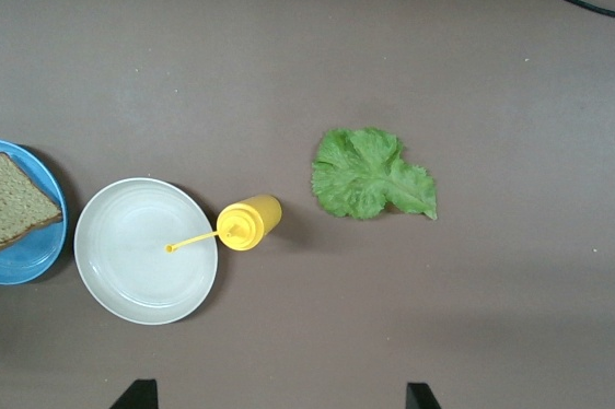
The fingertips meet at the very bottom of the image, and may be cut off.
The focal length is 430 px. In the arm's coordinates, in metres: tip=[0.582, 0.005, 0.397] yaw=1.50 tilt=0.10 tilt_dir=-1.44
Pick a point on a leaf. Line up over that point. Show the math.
Leaf: pixel (360, 170)
Going straight down, the gripper lands at: (332, 241)
Error right in the image ≈ 0.036 m
Error up in the image ≈ 0.092 m
Image right, in the arm's axes = (cos(yaw), sin(yaw)) = (cos(1.50), sin(1.50)) = (0.071, 0.997)
Image up, in the arm's axes = (-sin(yaw), cos(yaw)) = (-0.997, 0.071)
Move = error right × image right + error up × image up = 0.036 × (0.071, 0.997) + 0.092 × (-0.997, 0.071) = (-0.089, 0.042) m
Goal = tip + move = (0.582, 0.005) + (-0.089, 0.042) = (0.493, 0.047) m
Distance to move = √((-0.089)² + 0.042²) = 0.098 m
Lined up to begin with (within 0.02 m)? 0.098 ≥ 0.02, so no
